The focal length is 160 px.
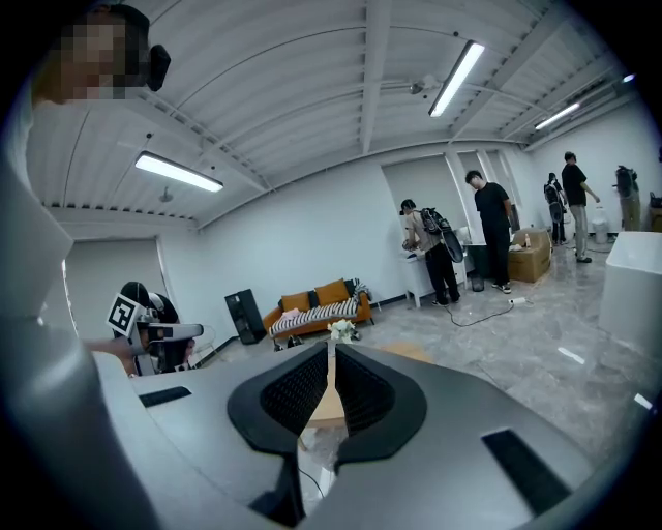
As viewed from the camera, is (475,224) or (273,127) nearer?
(273,127)

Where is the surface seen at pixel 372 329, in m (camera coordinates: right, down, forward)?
(0.562, 0.892, 2.098)

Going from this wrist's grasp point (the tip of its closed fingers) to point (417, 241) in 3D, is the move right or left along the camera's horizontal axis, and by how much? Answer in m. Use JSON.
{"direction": "right", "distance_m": 1.201}

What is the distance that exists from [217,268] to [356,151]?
361.7cm

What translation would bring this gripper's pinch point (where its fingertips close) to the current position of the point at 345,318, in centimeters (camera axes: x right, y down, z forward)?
(18.8, 67.9, 205.0)

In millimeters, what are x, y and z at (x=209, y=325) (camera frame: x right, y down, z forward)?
(-2497, 1187, 2571)

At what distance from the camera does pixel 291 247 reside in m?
2.791

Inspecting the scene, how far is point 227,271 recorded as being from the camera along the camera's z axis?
2.948 m

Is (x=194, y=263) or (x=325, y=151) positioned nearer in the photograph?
(x=325, y=151)

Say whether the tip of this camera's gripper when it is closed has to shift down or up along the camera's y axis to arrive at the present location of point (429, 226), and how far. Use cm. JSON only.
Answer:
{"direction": "up", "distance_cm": 57.1}

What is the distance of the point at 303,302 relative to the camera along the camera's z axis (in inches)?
104.02

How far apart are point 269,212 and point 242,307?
1843 mm

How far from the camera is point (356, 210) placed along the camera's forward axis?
2640mm

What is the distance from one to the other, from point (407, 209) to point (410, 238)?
445 mm

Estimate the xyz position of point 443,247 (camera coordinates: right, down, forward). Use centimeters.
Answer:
(146.0, -25.1, 182.7)

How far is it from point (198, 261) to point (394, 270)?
12.954ft

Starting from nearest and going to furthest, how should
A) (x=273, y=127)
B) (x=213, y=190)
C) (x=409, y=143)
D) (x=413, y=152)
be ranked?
(x=273, y=127) < (x=213, y=190) < (x=409, y=143) < (x=413, y=152)

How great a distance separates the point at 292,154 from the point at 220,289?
3.035 m

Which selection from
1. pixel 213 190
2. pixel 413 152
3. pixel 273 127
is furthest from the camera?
pixel 413 152

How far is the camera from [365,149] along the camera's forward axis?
2224mm

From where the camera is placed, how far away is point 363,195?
2.604 metres

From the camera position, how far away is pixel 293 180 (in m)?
2.668

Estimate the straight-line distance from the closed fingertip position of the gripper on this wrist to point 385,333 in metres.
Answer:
2.078

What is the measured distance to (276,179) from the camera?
2.564 metres

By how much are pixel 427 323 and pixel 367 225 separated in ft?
5.918

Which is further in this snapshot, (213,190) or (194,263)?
(194,263)

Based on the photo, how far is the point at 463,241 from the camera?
252.4 cm
